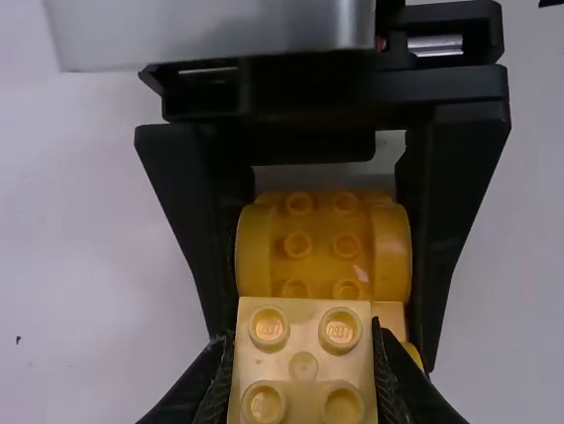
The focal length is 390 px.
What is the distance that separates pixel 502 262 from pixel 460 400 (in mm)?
55

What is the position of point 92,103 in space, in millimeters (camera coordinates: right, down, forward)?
(-101, -58, 209)

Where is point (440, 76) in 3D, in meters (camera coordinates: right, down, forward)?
(0.039, -0.033, 0.094)

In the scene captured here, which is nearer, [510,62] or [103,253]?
[103,253]

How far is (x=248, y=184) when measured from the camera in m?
0.149

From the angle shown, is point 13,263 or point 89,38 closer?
point 89,38

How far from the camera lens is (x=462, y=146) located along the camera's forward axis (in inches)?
3.71

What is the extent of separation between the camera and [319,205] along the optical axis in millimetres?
130

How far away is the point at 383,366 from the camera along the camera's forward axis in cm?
7.3

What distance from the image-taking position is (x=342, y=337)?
8.7 centimetres

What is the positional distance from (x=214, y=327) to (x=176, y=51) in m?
0.091

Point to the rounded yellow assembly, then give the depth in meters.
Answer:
[322,245], 0.124 meters

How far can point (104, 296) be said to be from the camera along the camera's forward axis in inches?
6.02

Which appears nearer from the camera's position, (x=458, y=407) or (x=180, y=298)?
(x=458, y=407)

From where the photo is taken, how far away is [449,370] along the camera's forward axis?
12.9 centimetres

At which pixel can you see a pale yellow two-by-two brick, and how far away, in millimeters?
(304,367), 85 millimeters

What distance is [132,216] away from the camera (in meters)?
0.171

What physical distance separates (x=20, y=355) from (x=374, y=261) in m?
0.133
